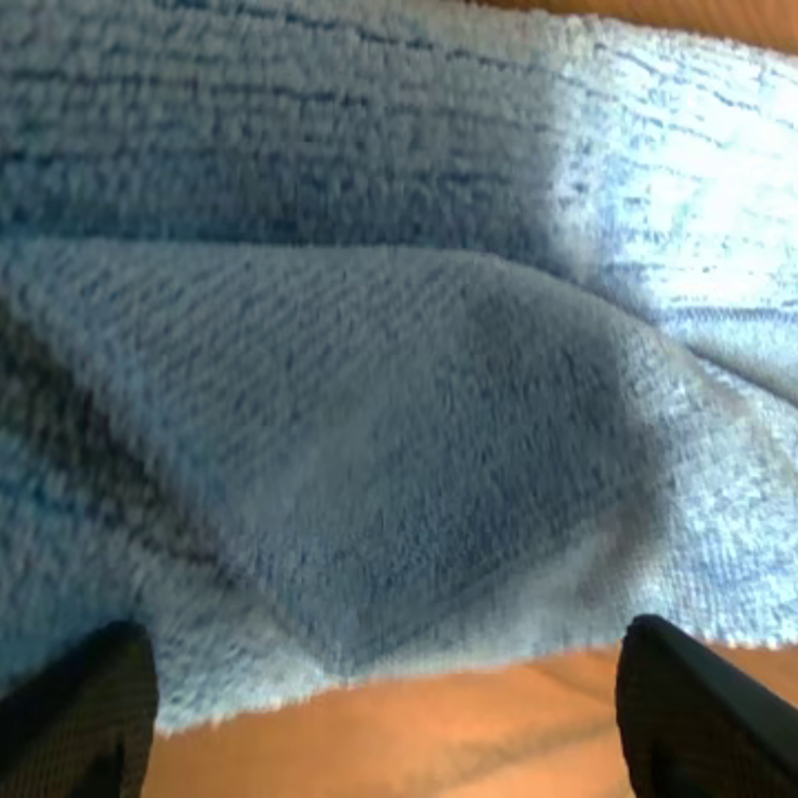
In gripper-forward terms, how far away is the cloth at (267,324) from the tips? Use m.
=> 0.017 m
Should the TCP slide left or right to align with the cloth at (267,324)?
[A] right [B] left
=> B
